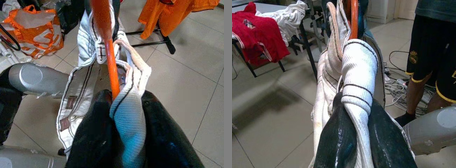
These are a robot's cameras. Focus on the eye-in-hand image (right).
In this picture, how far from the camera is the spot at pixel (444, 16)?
approximately 49.8 cm
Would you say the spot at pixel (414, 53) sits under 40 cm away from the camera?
no
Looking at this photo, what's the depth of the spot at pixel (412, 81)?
approximately 76.1 cm
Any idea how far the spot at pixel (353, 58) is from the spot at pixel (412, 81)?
approximately 77.3 cm
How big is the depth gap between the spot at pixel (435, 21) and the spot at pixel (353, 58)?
approximately 46.8 cm
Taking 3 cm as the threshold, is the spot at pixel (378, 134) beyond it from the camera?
yes
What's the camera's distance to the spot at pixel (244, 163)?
approximately 85.5 cm
